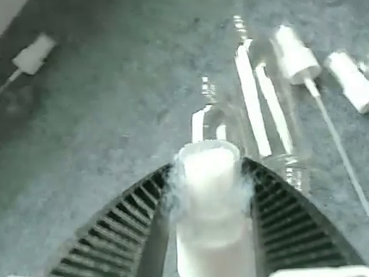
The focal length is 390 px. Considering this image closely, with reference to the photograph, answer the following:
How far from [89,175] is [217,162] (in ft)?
0.808

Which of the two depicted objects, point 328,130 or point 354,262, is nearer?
point 354,262

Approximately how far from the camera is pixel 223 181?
0.370 feet

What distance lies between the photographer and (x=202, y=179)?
0.113m

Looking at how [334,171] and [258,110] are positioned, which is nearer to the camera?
[334,171]

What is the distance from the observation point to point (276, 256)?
89 millimetres

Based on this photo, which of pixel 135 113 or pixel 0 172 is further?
pixel 0 172

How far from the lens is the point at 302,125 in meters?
0.273

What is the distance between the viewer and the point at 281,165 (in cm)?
27.4

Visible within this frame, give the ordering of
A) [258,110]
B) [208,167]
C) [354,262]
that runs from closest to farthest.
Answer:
[354,262], [208,167], [258,110]

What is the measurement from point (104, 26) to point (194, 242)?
0.292 m

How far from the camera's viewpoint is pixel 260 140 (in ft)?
0.931

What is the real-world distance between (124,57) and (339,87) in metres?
0.186

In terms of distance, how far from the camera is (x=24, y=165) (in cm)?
37.2

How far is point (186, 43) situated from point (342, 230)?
18.6 cm

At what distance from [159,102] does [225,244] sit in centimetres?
21.8

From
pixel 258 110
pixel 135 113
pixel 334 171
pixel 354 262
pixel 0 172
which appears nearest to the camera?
pixel 354 262

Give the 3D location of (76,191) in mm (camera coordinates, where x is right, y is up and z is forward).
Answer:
(-93, -45, 343)

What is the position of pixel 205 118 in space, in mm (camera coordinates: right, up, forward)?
(17, 16, 304)

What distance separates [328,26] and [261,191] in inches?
8.31

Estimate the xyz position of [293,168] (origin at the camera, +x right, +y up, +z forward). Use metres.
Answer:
(0.076, -0.021, 0.271)

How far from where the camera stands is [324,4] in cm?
28.2

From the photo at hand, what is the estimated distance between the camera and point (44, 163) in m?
0.363
